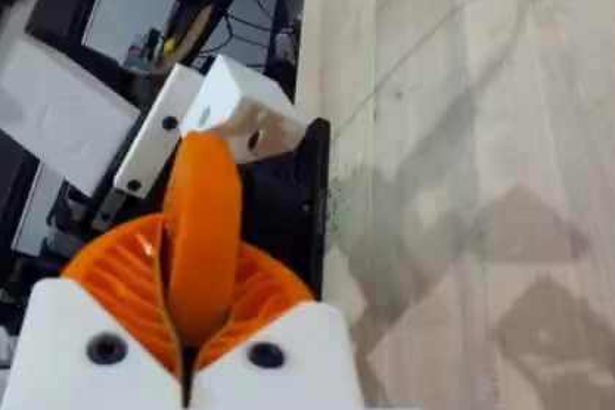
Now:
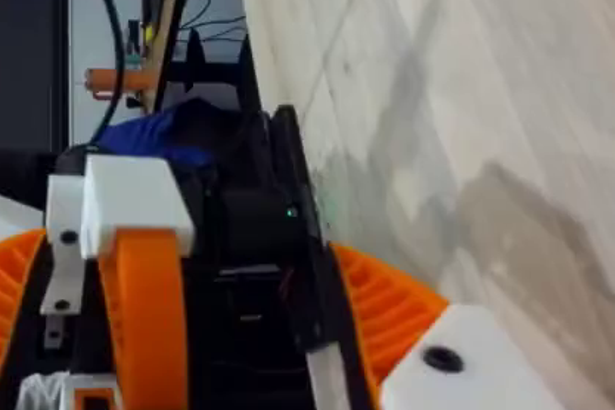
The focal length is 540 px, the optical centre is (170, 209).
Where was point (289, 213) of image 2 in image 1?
[305, 208]
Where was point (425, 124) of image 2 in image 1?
[464, 149]
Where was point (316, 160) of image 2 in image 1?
[340, 169]
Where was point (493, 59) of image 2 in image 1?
[545, 104]
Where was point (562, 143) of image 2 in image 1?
[590, 174]
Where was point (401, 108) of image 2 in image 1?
[444, 134]
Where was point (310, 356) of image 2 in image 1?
hidden
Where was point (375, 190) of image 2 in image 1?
[395, 200]
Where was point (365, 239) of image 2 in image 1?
[371, 240]
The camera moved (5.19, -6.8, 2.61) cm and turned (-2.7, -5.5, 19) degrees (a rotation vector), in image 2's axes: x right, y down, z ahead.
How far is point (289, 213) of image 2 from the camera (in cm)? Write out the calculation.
Match in image 1: (305, 208)
Lens distortion: small
With the camera's turn undone = (305, 208) rotated by (2.7, 5.5, -19) degrees = (349, 129)
Shift in y = 129 - 213 = -84 px
Pixels from centre = 129 - 209 = -80 px
Depth = (focal length * move down - pixels from centre * move ahead) / shift = (540 * (-6.8) - (-80) * 2.61) / (-84) = (-3672 - (-208.8)) / (-84) = -3463.2 / (-84) = 41.2 cm
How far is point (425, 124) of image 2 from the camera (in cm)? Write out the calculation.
Match in image 1: (464, 149)
Lens distortion: small
With the camera's turn undone = (464, 149) rotated by (2.7, 5.5, -19) degrees = (495, 11)
Shift in y = 11 - 124 = -113 px
Pixels from centre = 11 - 209 = -198 px
Depth = (focal length * move down - pixels from centre * move ahead) / shift = (540 * (-6.8) - (-198) * 2.61) / (-113) = (-3672 - (-516.78)) / (-113) = -3155.22 / (-113) = 27.9 cm
